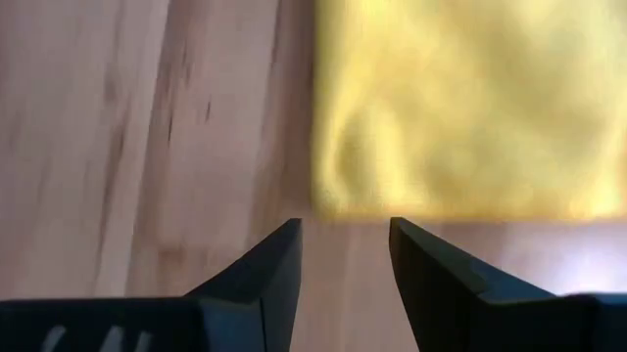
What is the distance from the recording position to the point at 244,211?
0.428 feet

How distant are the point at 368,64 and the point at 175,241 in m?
0.111

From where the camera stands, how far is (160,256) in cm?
12.4

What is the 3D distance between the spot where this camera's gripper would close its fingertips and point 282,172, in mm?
41

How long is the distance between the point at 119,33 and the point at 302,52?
0.073 metres

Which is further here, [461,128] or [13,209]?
[461,128]

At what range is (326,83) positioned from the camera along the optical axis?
0.138 meters

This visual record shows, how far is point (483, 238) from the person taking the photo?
15.2 centimetres

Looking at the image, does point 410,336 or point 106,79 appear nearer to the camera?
point 106,79

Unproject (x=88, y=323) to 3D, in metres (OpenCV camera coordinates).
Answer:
(-0.026, 0.016, 0.035)

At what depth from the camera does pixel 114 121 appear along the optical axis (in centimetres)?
12.2

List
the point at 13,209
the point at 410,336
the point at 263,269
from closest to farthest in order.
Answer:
the point at 263,269 < the point at 13,209 < the point at 410,336

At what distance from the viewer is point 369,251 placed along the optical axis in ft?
0.461

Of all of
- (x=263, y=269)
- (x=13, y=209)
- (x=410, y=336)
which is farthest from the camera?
(x=410, y=336)

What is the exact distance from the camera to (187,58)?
0.128m

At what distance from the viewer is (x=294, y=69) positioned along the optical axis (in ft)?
0.447

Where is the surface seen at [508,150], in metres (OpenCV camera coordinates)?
(0.094, -0.013, 0.156)

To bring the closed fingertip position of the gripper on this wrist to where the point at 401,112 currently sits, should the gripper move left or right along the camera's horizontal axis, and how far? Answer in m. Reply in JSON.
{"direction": "right", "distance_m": 0.028}

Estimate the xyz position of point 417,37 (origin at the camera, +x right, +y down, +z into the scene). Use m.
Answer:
(0.047, -0.065, 0.147)

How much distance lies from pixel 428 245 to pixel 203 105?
0.100 m

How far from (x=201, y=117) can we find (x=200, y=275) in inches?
2.50

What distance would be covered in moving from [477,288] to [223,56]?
0.122 meters

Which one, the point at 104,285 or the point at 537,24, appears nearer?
the point at 104,285

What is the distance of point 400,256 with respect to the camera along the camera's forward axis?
93mm

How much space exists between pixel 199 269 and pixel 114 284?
0.031 meters

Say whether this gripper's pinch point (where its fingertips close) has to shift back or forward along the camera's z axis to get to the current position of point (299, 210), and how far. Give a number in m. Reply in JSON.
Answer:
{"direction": "forward", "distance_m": 0.026}

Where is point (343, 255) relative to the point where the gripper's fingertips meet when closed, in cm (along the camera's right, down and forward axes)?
(0.1, 1.6, 2.9)
